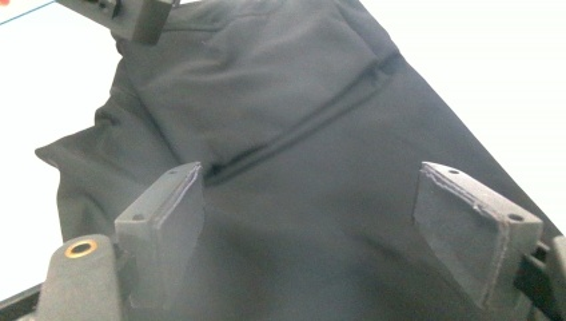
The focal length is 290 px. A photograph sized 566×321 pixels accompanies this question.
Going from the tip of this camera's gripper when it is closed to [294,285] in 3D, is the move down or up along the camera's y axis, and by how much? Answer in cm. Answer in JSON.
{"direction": "down", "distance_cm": 4.1}

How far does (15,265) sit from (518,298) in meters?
0.19

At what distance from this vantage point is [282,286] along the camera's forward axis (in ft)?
0.36

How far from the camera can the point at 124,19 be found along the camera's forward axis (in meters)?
0.13

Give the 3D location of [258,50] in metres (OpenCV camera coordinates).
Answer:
(-0.018, -0.082, 0.215)

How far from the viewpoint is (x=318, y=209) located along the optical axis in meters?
0.14

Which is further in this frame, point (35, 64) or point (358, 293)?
point (35, 64)

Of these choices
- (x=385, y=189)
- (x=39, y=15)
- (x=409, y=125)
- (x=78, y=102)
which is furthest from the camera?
(x=39, y=15)

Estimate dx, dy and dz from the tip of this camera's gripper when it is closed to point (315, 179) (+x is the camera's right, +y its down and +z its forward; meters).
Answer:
(0.008, 0.004, 0.039)

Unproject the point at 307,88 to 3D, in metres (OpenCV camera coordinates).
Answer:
(0.016, -0.045, 0.185)

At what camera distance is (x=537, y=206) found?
0.13 m

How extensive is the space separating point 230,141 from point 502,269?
13.6cm

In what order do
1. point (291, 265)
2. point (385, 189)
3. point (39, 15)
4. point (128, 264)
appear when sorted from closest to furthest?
1. point (128, 264)
2. point (291, 265)
3. point (385, 189)
4. point (39, 15)

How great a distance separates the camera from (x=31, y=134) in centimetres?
18.7

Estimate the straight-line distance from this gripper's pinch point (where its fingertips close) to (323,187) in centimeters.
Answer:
3.9

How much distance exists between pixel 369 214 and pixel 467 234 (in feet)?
0.22

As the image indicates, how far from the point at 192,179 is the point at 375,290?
8.8 cm

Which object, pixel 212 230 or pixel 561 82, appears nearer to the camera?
pixel 212 230

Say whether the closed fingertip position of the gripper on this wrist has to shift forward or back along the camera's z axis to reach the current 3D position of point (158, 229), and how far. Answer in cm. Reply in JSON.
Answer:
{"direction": "back", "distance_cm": 4.7}

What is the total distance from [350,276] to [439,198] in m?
0.05

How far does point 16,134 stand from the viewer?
0.19 meters

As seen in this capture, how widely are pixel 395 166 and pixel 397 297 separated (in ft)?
0.21

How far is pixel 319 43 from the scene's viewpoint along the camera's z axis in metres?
0.21

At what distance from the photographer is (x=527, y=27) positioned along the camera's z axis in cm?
21.2

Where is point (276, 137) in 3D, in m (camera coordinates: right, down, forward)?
(-0.003, -0.013, 0.168)

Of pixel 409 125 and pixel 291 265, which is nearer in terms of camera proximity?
pixel 291 265

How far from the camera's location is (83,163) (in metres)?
0.17
